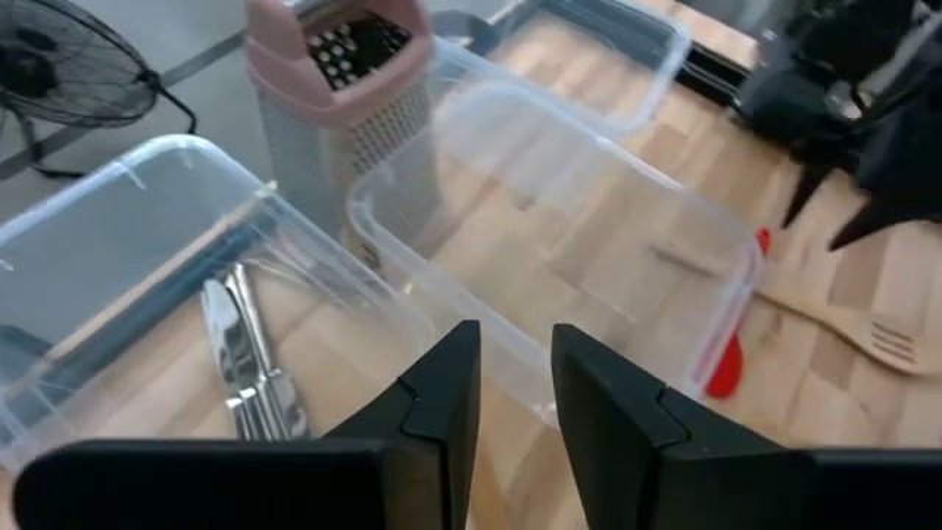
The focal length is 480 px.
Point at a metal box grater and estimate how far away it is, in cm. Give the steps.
Location: (339, 52)
Endpoints: (267, 134), (417, 134)
Size in pixels = 417 - 267 = 150 px
Real size ≈ 10.7 cm
Depth = focal length * real size / size in pixels = 480 * 10.7 / 150 = 34.2 cm
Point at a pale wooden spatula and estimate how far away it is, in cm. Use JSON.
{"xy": [877, 333], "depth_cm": 49.4}
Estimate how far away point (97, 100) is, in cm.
135.9
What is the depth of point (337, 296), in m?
0.452
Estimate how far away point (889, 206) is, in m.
0.341
